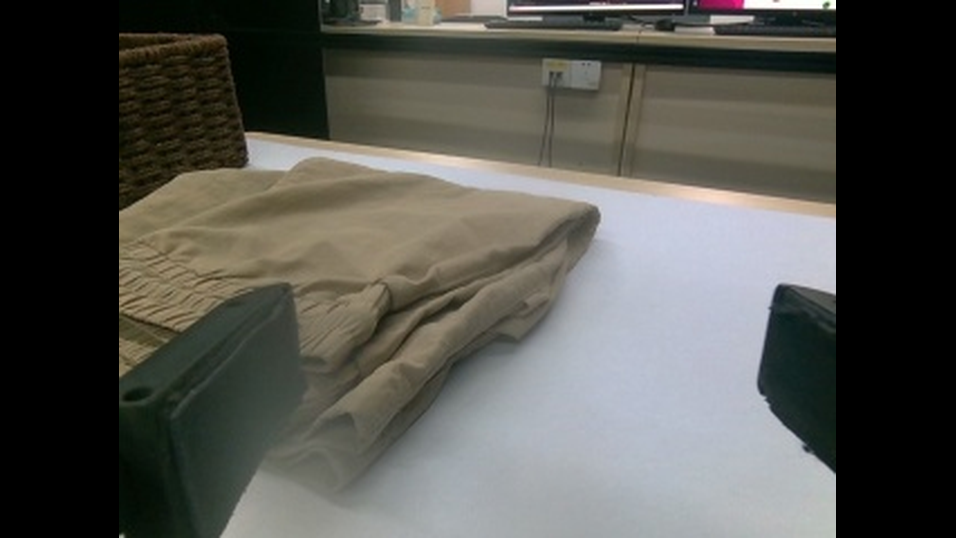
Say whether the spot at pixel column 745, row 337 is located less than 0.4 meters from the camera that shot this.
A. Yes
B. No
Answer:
A
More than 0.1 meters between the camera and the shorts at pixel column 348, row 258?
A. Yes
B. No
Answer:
A
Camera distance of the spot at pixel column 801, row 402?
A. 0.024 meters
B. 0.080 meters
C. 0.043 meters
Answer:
B
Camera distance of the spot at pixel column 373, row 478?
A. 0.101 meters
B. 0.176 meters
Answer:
B
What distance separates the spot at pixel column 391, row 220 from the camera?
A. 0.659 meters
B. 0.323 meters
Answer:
B
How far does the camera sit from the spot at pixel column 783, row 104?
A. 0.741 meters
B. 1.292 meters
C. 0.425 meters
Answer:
B
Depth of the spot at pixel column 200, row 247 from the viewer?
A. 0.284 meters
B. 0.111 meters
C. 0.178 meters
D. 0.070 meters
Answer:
A
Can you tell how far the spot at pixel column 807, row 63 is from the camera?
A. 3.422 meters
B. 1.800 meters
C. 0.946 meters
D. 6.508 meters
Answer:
C
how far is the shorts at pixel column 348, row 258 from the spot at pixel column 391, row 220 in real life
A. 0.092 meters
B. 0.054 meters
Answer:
B
